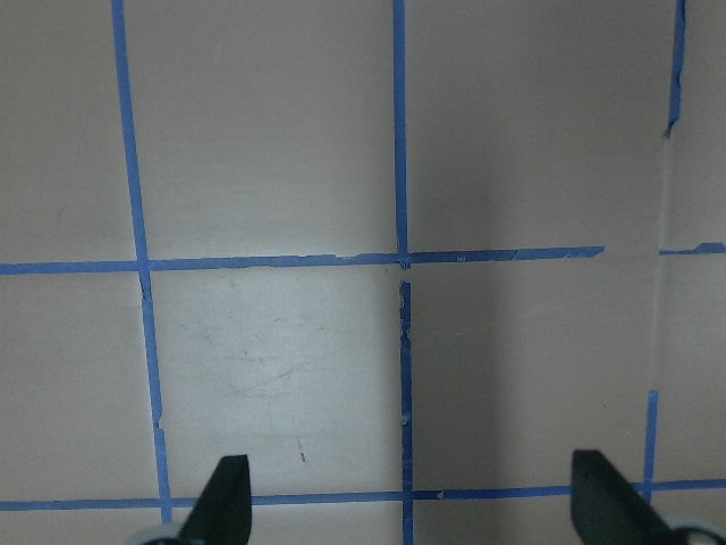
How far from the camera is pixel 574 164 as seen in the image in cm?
47.2

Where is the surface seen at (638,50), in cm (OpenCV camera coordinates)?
(22.9, -19.0, 45.5)

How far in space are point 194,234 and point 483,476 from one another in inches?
14.30

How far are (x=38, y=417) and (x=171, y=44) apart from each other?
37.0 cm

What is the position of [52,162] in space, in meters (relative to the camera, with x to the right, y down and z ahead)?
(-0.281, -0.096, 0.465)

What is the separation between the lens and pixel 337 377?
50.6cm

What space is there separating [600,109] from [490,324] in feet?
0.701

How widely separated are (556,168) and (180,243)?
0.344 m

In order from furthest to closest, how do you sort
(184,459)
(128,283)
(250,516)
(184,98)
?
(184,459)
(128,283)
(184,98)
(250,516)

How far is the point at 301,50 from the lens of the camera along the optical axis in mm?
451

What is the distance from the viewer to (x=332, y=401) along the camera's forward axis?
0.510m

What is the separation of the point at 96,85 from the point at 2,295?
21.2 centimetres

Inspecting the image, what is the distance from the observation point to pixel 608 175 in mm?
475

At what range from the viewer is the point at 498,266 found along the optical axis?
0.488m

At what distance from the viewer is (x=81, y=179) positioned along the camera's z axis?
1.536ft

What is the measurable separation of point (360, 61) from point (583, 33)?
0.192 meters

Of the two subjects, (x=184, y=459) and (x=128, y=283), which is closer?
(x=128, y=283)

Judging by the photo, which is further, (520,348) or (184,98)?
(520,348)

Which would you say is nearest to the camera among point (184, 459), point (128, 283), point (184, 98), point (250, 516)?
point (250, 516)

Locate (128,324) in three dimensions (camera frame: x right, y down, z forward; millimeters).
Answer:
(-226, 49, 493)

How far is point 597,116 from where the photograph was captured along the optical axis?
46.5cm

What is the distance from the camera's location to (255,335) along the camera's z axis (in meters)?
0.497
